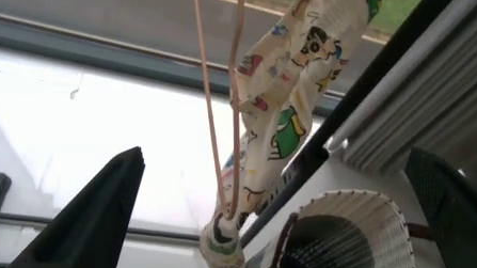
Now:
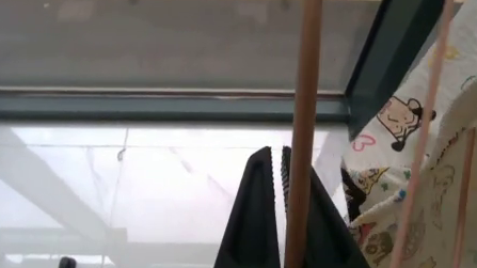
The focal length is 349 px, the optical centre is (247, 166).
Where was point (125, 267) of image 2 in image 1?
[58, 194]
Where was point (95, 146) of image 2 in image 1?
[45, 81]
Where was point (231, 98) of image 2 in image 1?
[183, 64]
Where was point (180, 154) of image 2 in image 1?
[129, 104]
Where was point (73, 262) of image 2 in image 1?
[8, 179]
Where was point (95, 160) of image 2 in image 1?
[43, 94]
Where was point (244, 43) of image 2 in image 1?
[204, 13]
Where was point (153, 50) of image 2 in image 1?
[121, 1]
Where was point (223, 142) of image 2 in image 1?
[170, 101]
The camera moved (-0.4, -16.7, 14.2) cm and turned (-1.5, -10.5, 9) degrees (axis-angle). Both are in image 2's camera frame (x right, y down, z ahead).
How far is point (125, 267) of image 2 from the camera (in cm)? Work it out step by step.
Same point in image 1: (58, 194)
Lens distortion: small
Without the rotation = (58, 194) rotated by (1.5, 10.5, -9) degrees = (139, 205)
Parallax in y = 205 − 267 = -62 px
Pixels from centre = 205 − 166 = 39 px
Depth = (focal length × move down − pixels from centre × move ahead) / parallax = (349 × (-16.7) − 39 × 14.2) / (-62) = (-5828.3 − 553.8) / (-62) = -6382.1 / (-62) = 102.9 cm
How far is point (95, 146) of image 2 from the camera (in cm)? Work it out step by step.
Same point in image 1: (45, 81)
Lens distortion: small
Without the rotation = (45, 81) rotated by (1.5, 10.5, -9) degrees = (112, 104)
Parallax in y = 104 − 146 = -42 px
Pixels from centre = 104 − 166 = -62 px
Depth = (focal length × move down − pixels from centre × move ahead) / parallax = (349 × (-16.7) − (-62) × 14.2) / (-42) = (-5828.3 − (-880.4)) / (-42) = -4947.9 / (-42) = 117.8 cm
